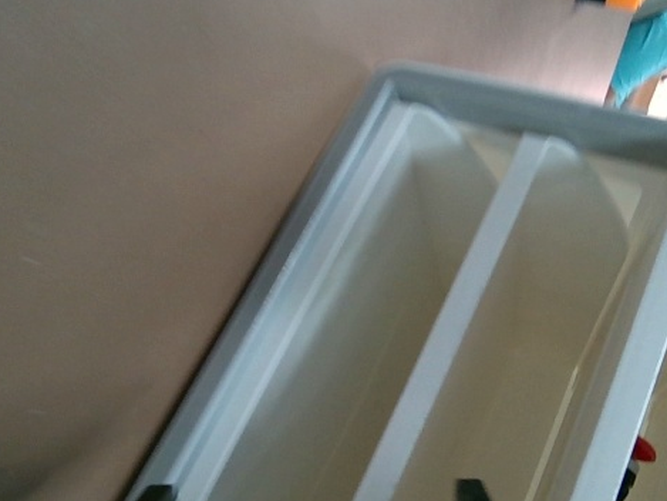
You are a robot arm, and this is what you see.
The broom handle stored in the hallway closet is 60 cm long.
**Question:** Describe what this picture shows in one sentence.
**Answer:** A slightly blurry close view looks down at an empty pale container with a grey rim and a divider splitting it into long compartments, next to a plain brownish surface.

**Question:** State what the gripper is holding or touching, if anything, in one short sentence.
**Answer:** The gripper does not appear to be holding anything.

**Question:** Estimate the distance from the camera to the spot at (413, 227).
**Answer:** About 0.305 m

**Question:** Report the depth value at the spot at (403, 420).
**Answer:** About 0.206 m

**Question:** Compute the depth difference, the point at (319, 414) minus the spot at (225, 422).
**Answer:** About 0.057 m

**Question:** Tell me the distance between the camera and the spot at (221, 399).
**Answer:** About 0.220 m

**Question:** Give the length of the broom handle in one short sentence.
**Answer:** The broom handle is 60 cm long.

